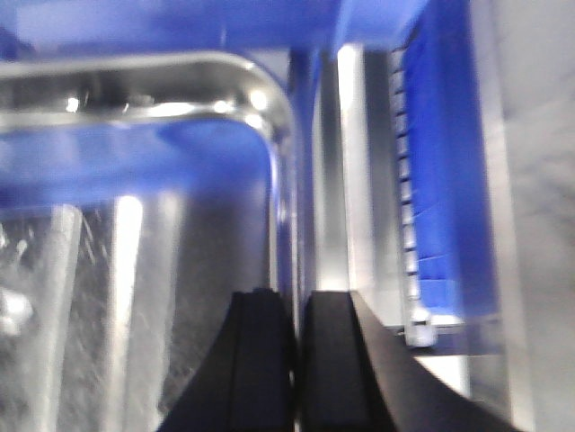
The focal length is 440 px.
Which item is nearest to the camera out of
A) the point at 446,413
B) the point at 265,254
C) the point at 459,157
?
the point at 446,413

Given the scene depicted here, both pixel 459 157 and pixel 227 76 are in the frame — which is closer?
pixel 459 157

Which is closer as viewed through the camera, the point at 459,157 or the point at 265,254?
the point at 459,157

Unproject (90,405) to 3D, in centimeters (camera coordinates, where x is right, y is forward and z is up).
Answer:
(-13.1, 29.8, -13.6)

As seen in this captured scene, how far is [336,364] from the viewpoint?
0.281 feet

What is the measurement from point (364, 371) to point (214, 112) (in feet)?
0.92

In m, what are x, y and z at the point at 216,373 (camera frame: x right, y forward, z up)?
(-0.013, 0.083, -0.032)

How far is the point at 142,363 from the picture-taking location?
0.991ft

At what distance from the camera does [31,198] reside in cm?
32.0

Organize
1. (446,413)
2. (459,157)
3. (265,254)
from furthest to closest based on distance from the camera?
(265,254)
(459,157)
(446,413)

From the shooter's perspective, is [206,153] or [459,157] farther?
[206,153]

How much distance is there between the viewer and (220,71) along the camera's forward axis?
324 mm

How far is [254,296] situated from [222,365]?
0.095 feet

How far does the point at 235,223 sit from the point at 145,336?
0.10m

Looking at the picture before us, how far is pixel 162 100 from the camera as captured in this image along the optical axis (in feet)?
1.09

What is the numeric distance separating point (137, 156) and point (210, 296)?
11.5 cm

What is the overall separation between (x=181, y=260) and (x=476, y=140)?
0.668ft

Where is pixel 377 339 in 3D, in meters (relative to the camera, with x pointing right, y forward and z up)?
(0.019, 0.092, -0.029)

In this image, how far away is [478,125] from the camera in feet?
0.73

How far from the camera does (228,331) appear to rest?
0.10 m

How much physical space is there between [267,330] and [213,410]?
0.088ft

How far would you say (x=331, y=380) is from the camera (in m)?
0.08

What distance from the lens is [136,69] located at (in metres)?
0.32
